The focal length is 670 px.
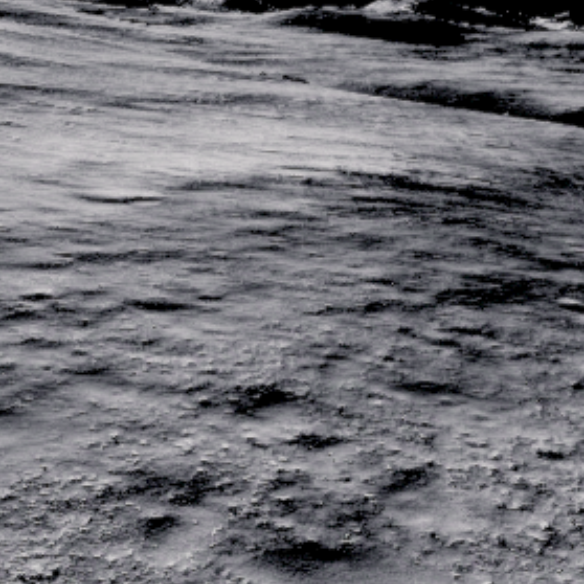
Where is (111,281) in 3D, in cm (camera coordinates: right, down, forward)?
(-309, -13, 1153)

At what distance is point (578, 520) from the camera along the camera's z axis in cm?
689

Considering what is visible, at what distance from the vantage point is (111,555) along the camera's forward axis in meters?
5.43

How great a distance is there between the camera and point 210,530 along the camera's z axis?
590 centimetres

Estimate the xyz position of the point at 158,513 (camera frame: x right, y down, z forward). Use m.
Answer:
(-1.27, 2.10, 6.02)

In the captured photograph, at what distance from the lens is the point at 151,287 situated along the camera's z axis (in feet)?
37.7

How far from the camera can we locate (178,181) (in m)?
19.3

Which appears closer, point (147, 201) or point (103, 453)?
point (103, 453)

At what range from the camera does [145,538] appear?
5679mm

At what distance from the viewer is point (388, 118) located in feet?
130

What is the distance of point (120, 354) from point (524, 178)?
22.1 metres

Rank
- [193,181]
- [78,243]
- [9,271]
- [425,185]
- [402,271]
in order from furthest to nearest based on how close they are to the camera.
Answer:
[425,185] > [193,181] > [402,271] > [78,243] > [9,271]

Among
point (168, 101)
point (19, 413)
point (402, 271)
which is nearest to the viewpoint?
point (19, 413)

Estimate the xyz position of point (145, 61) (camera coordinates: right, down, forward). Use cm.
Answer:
(-1233, -1860, 5956)

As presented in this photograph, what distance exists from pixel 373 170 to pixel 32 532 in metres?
20.2

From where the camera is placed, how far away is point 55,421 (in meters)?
7.28

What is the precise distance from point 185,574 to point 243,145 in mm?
22046

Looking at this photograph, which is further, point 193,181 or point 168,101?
point 168,101

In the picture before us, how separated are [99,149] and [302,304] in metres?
13.1

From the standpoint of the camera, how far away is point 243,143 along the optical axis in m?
26.5

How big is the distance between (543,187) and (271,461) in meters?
22.4

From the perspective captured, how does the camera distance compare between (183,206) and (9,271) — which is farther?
(183,206)

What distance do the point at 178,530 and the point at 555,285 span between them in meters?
11.7
